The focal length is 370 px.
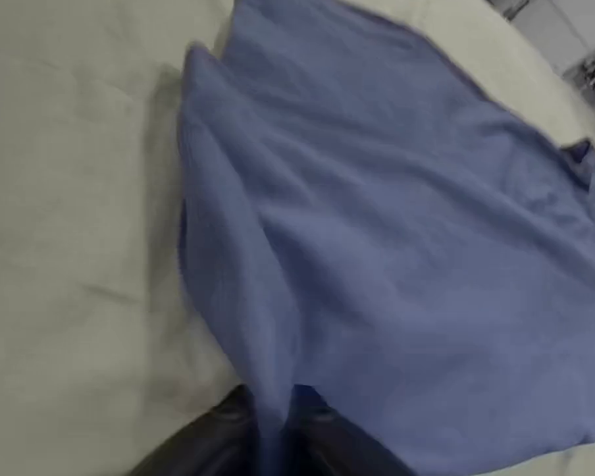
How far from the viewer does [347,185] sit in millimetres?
165

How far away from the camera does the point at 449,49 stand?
337 mm

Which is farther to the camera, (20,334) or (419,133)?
(419,133)

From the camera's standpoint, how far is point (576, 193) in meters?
0.320

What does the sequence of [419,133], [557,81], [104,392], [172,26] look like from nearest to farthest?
[104,392] < [172,26] < [419,133] < [557,81]

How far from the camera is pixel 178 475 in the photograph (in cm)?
6.1

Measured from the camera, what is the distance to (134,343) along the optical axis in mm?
99

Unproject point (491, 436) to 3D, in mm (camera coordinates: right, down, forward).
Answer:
(91, 92, 144)

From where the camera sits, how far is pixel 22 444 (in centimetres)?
7.2

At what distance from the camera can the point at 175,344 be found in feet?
0.342

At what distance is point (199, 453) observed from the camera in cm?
6.9

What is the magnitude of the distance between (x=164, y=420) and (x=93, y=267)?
50 millimetres

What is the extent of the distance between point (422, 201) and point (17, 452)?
0.198 meters

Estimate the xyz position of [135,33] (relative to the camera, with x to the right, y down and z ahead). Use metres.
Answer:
(-0.075, -0.095, 0.146)

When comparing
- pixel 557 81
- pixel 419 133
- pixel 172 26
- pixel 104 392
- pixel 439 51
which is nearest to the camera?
pixel 104 392

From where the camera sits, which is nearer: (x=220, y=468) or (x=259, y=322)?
(x=220, y=468)

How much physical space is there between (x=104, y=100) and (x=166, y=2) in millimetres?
82

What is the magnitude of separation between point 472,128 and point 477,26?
1.210 feet

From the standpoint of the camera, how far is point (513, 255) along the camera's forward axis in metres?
0.205

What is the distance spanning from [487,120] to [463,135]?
4.9 cm

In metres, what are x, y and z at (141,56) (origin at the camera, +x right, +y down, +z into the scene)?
(-0.068, -0.080, 0.143)

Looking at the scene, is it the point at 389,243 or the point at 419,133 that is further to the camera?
the point at 419,133

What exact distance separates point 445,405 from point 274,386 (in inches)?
3.38
